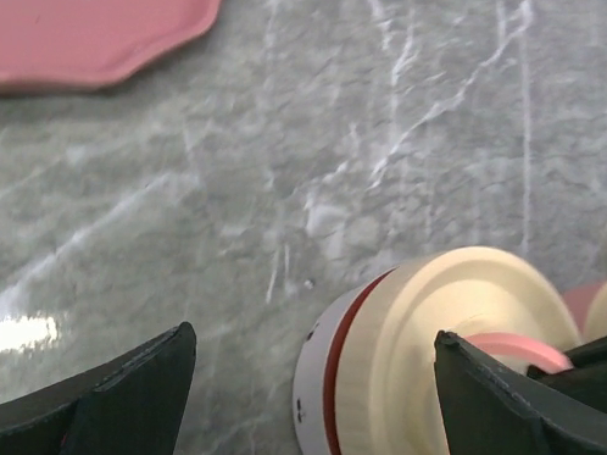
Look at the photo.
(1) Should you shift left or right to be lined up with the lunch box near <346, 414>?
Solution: Right.
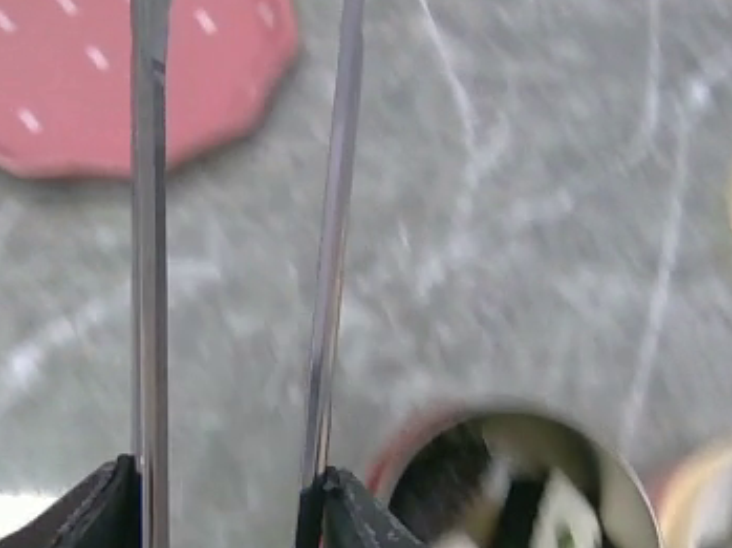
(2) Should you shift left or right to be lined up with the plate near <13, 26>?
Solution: Left.
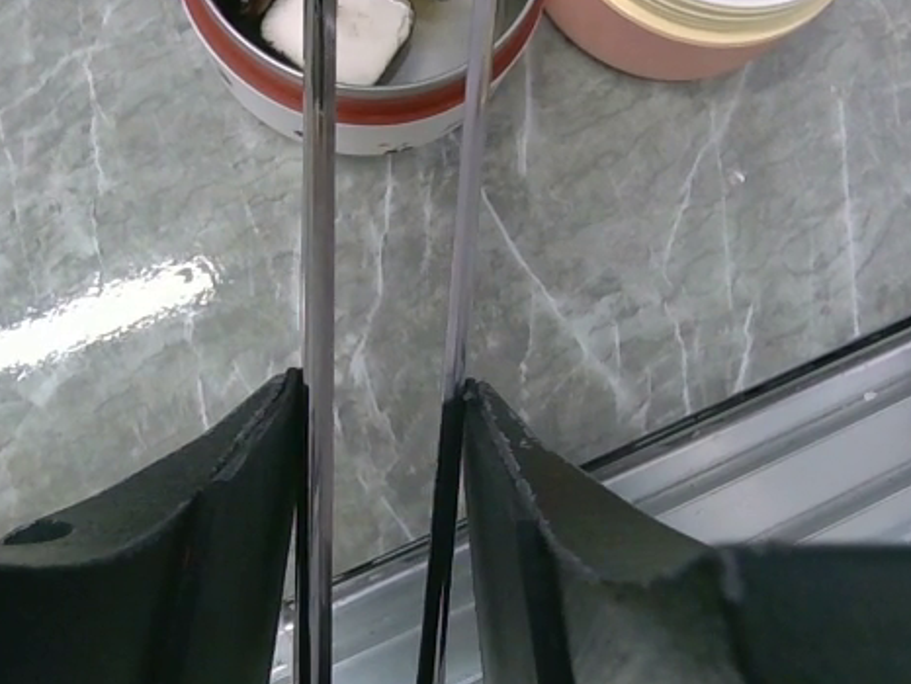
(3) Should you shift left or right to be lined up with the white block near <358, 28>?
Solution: Left.
